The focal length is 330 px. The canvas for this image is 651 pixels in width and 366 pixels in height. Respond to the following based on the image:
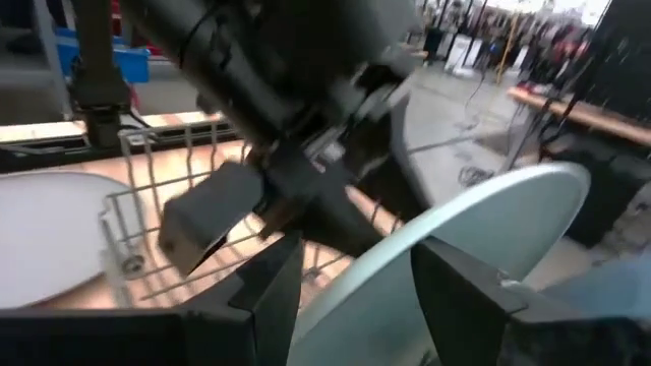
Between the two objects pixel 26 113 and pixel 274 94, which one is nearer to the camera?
pixel 274 94

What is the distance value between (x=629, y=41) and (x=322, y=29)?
2.392 metres

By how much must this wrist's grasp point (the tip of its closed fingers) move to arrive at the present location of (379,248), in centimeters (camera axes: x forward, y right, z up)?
(-0.8, 0.6, -0.1)

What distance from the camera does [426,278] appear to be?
0.090m

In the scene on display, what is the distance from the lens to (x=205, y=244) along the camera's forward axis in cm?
11.0

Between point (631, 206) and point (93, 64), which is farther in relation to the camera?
point (631, 206)

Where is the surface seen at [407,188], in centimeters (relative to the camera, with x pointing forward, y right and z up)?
(19.1, 4.6, -0.3)

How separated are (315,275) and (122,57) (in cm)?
229.6

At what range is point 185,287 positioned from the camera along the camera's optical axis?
38.7cm

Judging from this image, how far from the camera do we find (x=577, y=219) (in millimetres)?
2102

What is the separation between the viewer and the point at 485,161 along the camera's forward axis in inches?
123.04

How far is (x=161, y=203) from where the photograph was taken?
0.512 meters

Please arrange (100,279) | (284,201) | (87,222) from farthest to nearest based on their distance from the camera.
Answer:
(87,222) → (100,279) → (284,201)

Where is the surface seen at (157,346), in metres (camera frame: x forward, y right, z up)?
(0.034, -0.018, -0.017)

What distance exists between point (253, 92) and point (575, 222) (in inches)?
101.14

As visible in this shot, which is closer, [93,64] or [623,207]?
[93,64]

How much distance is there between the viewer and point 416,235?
3.97 inches

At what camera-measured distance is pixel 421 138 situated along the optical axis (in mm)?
3315

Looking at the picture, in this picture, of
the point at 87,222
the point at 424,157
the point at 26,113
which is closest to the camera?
the point at 87,222

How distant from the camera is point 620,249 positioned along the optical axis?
6.980 feet

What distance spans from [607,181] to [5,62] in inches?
145.50

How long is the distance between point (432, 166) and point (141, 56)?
2.343 meters

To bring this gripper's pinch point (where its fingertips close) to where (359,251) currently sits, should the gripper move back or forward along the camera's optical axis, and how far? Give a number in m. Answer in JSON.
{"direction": "forward", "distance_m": 0.052}

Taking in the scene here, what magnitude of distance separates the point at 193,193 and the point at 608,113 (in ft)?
7.972

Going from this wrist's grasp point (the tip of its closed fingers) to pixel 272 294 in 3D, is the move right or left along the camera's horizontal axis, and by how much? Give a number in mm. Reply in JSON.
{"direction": "left", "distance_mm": 22}

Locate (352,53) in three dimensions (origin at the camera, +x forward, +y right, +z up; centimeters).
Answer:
(12.8, 1.0, 5.1)

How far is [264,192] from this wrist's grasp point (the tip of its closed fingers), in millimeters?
52
